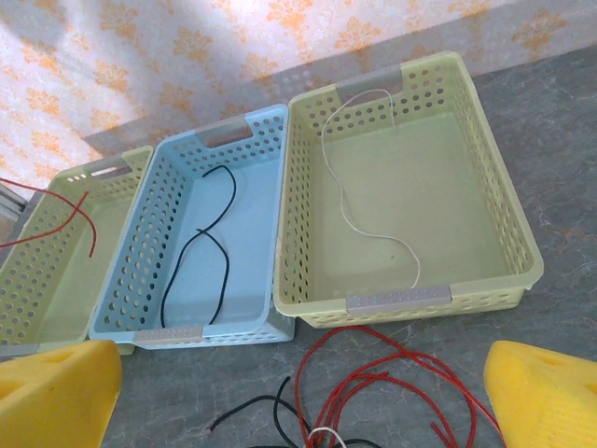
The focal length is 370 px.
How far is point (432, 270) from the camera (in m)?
0.364
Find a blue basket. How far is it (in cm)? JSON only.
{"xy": [179, 203], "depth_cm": 54.3}
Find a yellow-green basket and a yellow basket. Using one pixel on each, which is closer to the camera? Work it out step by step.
Yellow-green basket: at (50, 279), depth ≈ 55.0 cm
Yellow basket: at (425, 181), depth ≈ 42.5 cm
Comparison: 42.5 < 55.0
Answer: yellow basket
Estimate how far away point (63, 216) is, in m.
0.591
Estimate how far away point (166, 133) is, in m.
0.623
